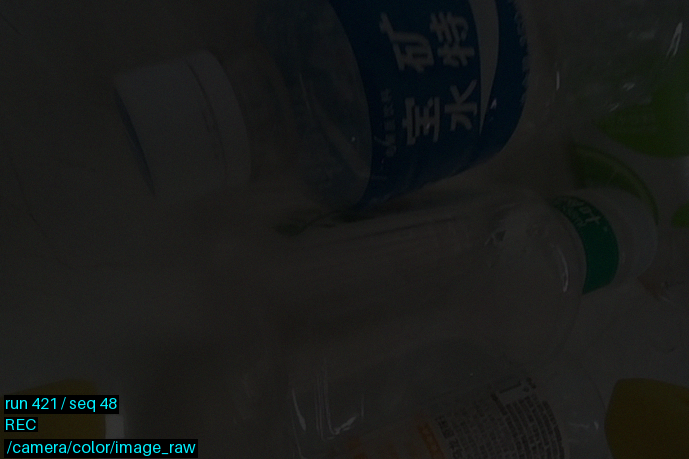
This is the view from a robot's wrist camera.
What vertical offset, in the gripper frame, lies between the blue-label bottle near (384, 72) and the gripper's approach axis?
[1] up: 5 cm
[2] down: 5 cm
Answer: 1
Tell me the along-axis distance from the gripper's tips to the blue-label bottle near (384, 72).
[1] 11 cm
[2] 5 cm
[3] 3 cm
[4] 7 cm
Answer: 3
